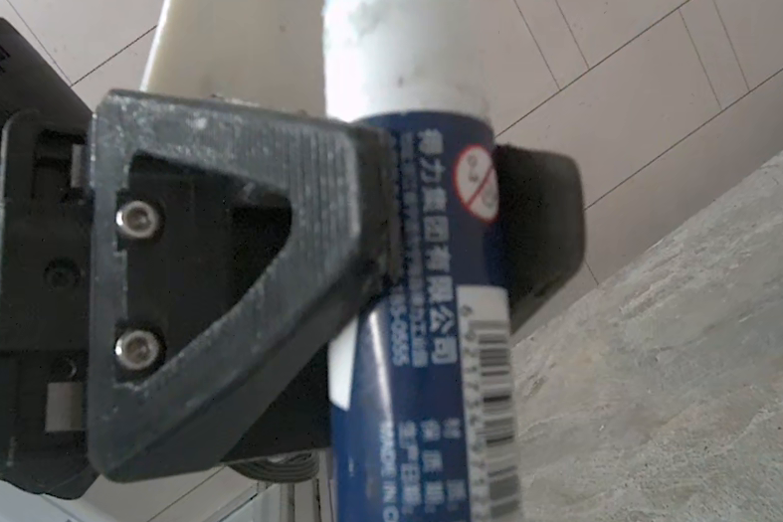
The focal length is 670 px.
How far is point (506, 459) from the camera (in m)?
0.084
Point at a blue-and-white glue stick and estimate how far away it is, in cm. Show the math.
Location: (427, 505)
Edges: (331, 367), (510, 361)
Size in the image = sqrt((510 - 331)**2 + (367 - 361)**2) = 179 px
True size ~ 2.3 cm
Depth = focal length * true size / size in the image = 670 * 2.3 / 179 = 8.6 cm
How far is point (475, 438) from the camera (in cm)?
8.2
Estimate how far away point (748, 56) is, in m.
0.738
